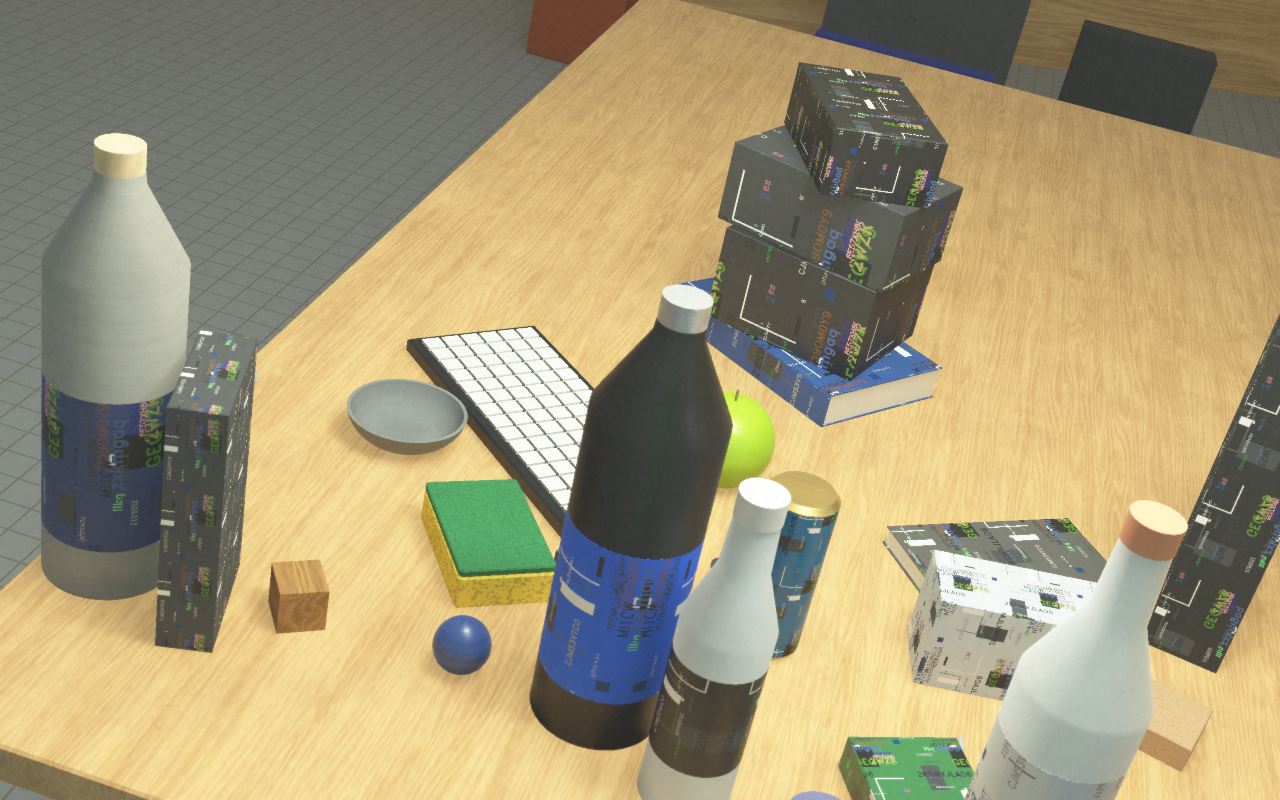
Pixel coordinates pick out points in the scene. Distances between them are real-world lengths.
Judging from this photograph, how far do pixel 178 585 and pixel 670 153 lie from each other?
1105 mm

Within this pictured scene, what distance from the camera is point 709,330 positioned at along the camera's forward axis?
154.9 cm

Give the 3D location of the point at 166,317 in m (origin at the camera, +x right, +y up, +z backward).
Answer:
(-0.292, 0.051, -0.978)

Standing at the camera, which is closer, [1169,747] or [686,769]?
[686,769]

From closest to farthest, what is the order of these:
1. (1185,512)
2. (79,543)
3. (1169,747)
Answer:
(79,543) → (1169,747) → (1185,512)

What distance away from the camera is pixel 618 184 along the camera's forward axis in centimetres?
185.7

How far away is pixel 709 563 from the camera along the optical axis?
123.3 cm

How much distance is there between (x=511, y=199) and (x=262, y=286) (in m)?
1.11

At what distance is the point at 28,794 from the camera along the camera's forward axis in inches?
66.44

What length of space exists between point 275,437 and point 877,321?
0.55 meters

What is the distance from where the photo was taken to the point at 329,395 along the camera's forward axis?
133.9cm

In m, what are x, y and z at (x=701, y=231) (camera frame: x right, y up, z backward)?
(0.069, 0.190, -1.785)

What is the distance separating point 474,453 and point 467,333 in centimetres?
17.9

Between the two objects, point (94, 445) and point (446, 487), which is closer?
point (94, 445)

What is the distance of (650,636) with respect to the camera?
988 millimetres

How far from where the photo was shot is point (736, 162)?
146.6 cm

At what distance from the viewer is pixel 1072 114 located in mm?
2442
